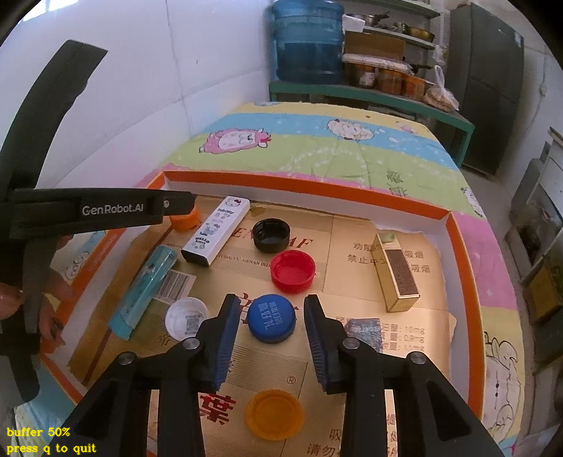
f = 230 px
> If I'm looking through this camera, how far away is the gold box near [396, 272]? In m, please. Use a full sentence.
The distance from the camera to the gold box near [396, 272] comes out to 0.136 meters.
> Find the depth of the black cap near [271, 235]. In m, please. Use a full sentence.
The distance from the camera to the black cap near [271, 235] is 0.184 meters.
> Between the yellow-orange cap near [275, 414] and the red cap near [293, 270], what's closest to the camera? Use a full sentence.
When the yellow-orange cap near [275, 414] and the red cap near [293, 270] are compared by distance to the camera, the closer is the yellow-orange cap.
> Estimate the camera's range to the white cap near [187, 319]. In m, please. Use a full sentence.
The white cap near [187, 319] is at a depth of 0.128 meters.
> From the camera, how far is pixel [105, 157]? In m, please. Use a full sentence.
The camera sees pixel [105, 157] at a depth of 0.223 meters.
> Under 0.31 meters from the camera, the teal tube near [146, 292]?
Yep.
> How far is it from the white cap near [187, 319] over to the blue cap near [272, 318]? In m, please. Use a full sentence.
The distance of the white cap near [187, 319] from the blue cap near [272, 318] is about 0.056 meters.
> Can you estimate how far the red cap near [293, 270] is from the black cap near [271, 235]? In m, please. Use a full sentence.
Measured point to point, the black cap near [271, 235] and the red cap near [293, 270] are 0.041 meters apart.
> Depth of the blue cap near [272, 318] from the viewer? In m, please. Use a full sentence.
The camera is separated from the blue cap near [272, 318] by 0.123 meters.
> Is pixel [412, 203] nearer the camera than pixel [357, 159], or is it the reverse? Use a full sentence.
Of pixel [412, 203] and pixel [357, 159], nearest the camera position is pixel [412, 203].
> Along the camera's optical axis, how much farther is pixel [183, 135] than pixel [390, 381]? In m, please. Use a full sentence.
The depth offset of pixel [183, 135] relative to pixel [390, 381] is 0.313 meters.
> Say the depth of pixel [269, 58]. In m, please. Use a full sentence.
In this image, the depth of pixel [269, 58] is roughly 0.662 meters.
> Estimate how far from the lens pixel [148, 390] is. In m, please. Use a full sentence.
As far as I can tell, pixel [148, 390] is 0.057 meters from the camera.
